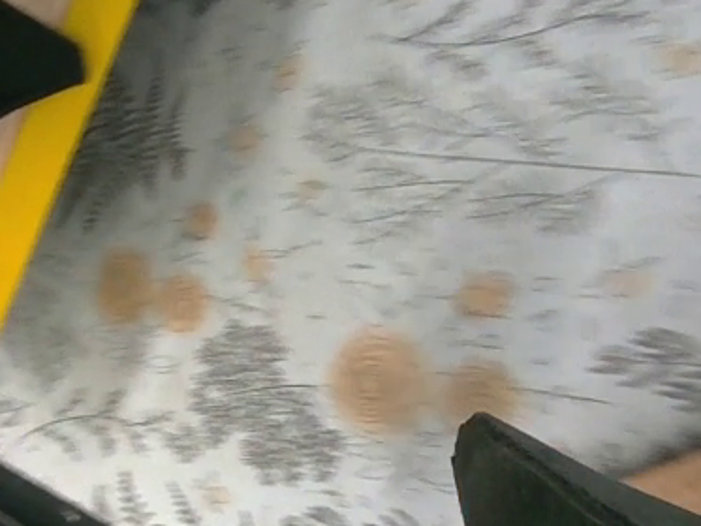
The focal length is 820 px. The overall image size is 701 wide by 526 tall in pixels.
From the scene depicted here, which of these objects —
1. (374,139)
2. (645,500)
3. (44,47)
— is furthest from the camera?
(374,139)

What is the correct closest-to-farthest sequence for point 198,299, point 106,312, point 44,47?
point 44,47 < point 198,299 < point 106,312

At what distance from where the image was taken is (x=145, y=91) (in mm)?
402

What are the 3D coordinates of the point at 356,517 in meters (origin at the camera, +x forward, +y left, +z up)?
(0.321, -0.002, -0.102)

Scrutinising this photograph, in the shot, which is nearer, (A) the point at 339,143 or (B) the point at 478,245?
(B) the point at 478,245

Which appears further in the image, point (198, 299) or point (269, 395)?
point (198, 299)

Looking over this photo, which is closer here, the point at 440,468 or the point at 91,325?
the point at 440,468

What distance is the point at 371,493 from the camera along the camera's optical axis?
31.9cm

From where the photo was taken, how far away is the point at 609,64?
0.303m

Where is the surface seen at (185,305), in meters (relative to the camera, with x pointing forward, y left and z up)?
(0.373, 0.078, -0.020)

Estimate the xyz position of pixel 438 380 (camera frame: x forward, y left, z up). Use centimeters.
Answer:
(31.4, -3.2, -4.5)

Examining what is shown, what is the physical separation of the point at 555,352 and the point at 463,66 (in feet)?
0.375

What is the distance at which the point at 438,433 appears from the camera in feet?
1.020

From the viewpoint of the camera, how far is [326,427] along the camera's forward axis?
33.2 cm

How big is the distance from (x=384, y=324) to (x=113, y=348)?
14.5 cm

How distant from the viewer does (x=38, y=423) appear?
0.407m

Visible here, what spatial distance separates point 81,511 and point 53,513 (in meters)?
0.021

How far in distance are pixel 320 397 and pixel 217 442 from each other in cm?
5.7

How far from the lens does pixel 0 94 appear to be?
23.6 cm

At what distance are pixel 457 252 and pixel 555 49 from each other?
3.13 inches

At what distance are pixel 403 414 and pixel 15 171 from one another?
16.8 centimetres

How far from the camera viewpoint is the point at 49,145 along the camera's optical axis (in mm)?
261

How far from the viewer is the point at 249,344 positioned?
35.5 centimetres
